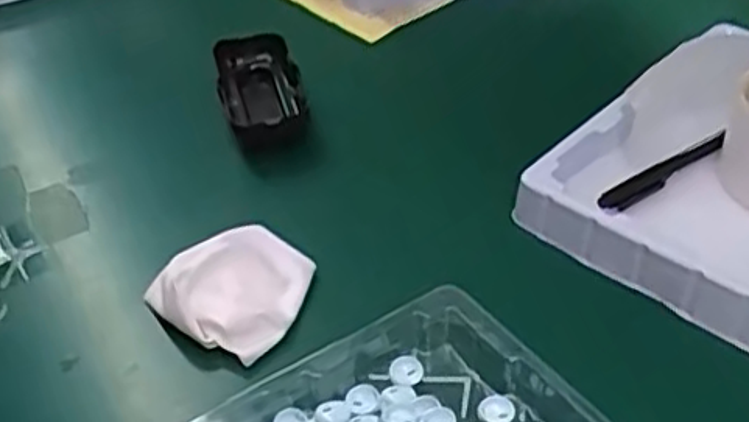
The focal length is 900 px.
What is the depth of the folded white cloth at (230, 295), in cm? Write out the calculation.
Endpoints: (175, 255), (288, 331)
Real size: about 7.1 cm
Apparent size = sqrt((288 - 175)^2 + (331 - 255)^2) = 136 px
Distance = focal length * real size / apparent size = 900 * 7.1 / 136 = 47.0 cm
